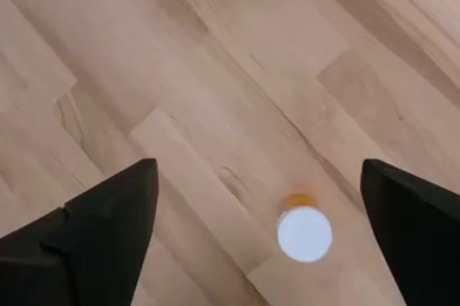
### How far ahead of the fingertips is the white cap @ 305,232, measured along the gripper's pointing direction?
16.1 centimeters.

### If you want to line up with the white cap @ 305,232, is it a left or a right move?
Right.

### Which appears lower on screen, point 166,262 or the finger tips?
Point 166,262.

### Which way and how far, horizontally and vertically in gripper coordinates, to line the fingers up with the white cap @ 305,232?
5.2 centimeters to the right and 15.0 centimeters down.

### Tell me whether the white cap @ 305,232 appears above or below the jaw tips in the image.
Below.

